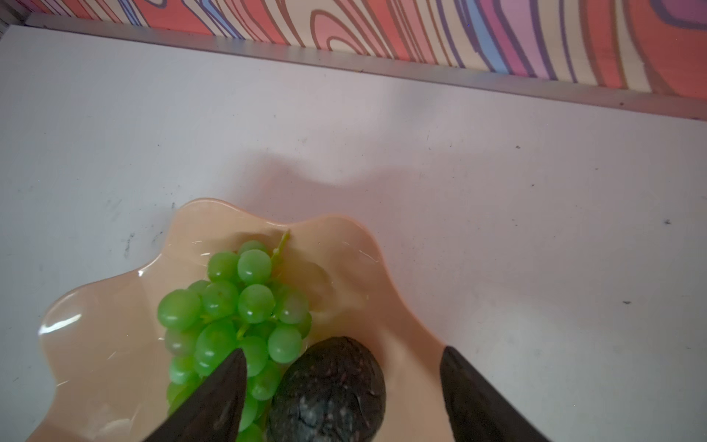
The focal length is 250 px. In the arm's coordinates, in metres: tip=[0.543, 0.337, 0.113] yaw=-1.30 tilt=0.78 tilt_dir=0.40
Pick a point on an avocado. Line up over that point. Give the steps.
Avocado: pixel (329, 394)
Spot straight below the gripper: (348, 343)
Error right in the image ~ -0.009 m
Error up in the image ~ -0.019 m
Image right, in the arm's axes = (cos(yaw), sin(yaw)) = (cos(-1.30), sin(-1.30)) = (0.267, -0.964)
Image up, in the arm's axes = (-sin(yaw), cos(yaw)) = (0.964, 0.267)
Move = error right * image right + error up * image up = -0.009 * (0.267, -0.964) + (-0.019) * (0.964, 0.267) = (-0.021, 0.004) m
Target = tip + move = (0.543, 0.337) + (-0.021, 0.004) = (0.522, 0.341) m
Distance to move = sqrt((-0.021)**2 + 0.004**2) = 0.021 m
Lined up already (within 0.02 m)? 0.021 >= 0.02, so no
